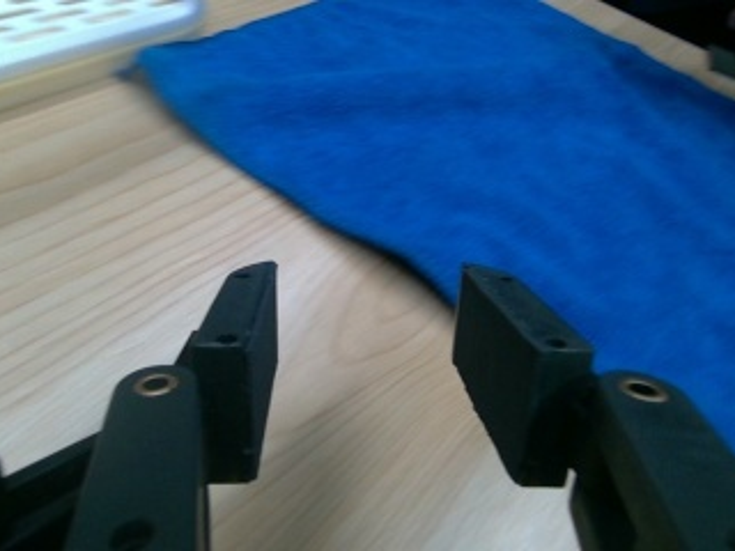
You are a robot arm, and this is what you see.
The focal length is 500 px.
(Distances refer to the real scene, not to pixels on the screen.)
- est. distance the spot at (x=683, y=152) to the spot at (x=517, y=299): 259 millimeters
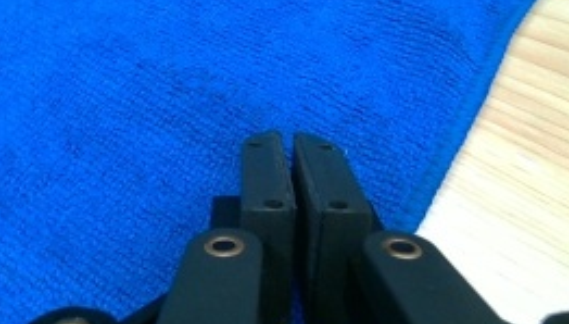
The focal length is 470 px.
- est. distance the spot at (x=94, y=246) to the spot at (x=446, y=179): 89 millimeters
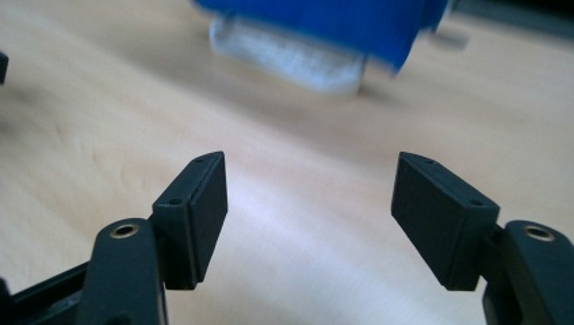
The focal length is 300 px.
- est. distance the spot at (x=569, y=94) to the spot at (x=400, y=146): 223 millimeters
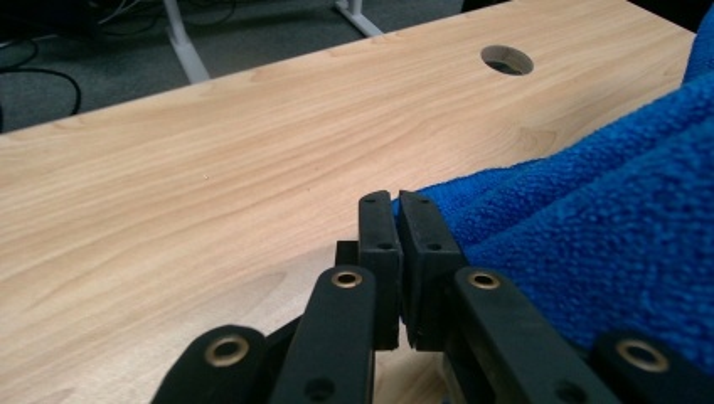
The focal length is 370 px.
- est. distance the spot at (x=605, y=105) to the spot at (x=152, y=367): 372 millimeters
